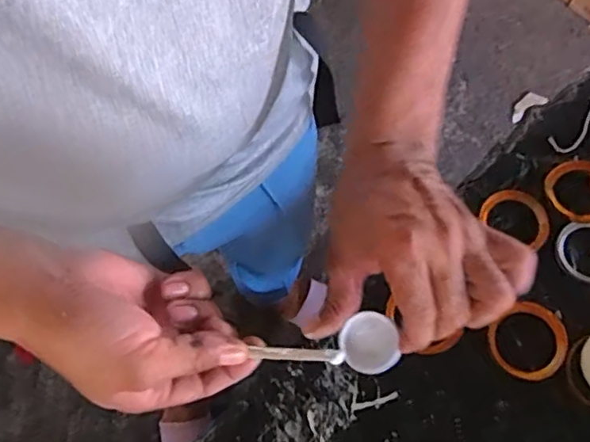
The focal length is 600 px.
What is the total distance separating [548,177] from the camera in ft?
2.022

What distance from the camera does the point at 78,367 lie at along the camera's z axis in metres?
0.300

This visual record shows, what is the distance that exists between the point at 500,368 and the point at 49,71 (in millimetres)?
458

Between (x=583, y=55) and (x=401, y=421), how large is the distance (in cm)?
130.3

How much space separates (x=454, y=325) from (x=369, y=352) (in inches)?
2.53

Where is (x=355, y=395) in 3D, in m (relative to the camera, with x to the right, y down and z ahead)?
(0.055, 0.161, 0.537)

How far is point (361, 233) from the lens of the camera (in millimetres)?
359

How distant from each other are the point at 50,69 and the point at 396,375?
41.0 cm

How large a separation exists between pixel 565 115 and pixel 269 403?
17.14 inches

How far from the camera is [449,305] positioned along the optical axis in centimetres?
34.5

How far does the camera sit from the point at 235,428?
522mm

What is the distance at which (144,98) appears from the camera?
0.276 metres

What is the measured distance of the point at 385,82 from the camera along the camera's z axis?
0.383 m

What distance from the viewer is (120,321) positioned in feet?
0.993

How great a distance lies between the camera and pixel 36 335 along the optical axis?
0.975 ft

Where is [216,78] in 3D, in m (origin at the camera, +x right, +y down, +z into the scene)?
(-0.039, -0.070, 0.306)

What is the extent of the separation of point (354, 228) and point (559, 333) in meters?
0.298

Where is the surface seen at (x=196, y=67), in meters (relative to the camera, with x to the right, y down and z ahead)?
(-0.047, -0.071, 0.292)
